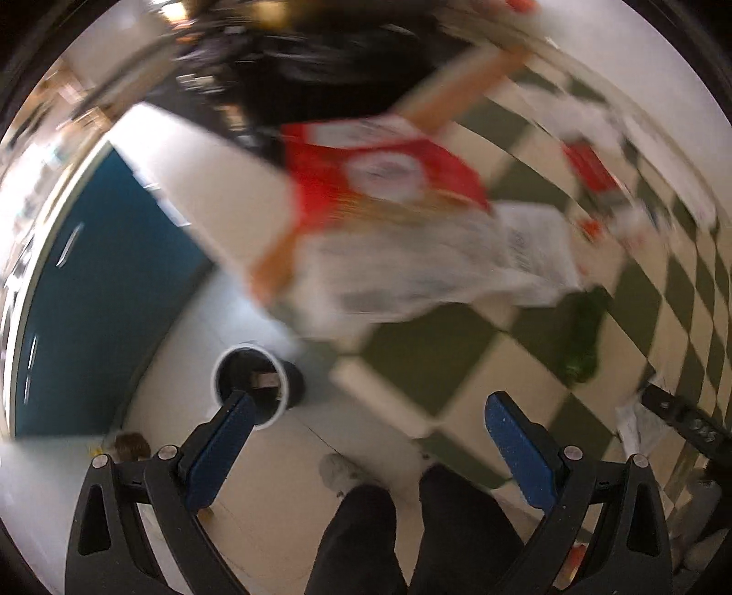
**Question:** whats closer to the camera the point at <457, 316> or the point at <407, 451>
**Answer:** The point at <457, 316>

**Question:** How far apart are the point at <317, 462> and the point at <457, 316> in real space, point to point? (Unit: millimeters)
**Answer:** Roughly 839 mm

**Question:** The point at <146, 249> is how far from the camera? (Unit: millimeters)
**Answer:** Roughly 688 mm

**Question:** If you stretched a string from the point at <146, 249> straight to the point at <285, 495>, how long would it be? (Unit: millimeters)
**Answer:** Roughly 963 mm

